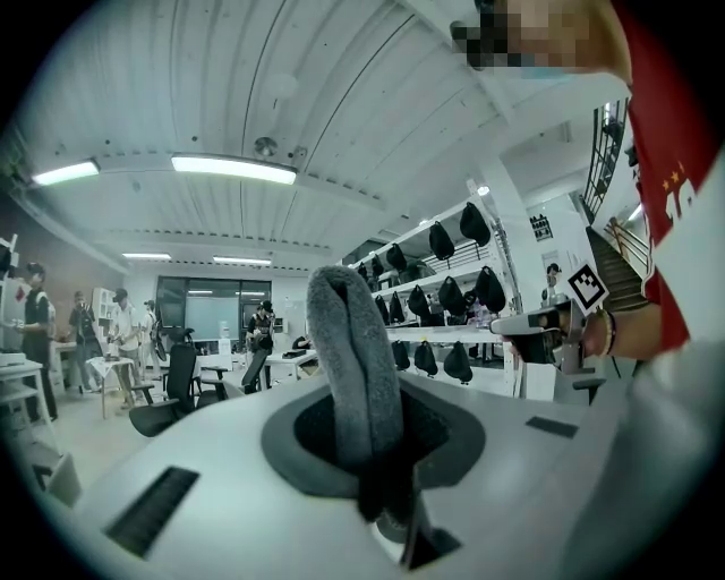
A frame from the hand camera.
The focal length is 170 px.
Prompt: Give an estimate of the distance between the surface at (491, 354) and the surface at (309, 207). Report lengths in metres.
Response: Approx. 3.87 m.

Prompt: Of the surface at (491, 354) and the surface at (401, 139), which sits deeper in the scene?
Response: The surface at (491, 354).

Prompt: camera to the surface at (309, 207) distance pls
Report lengths in metres.
Response: Approx. 2.47 m.

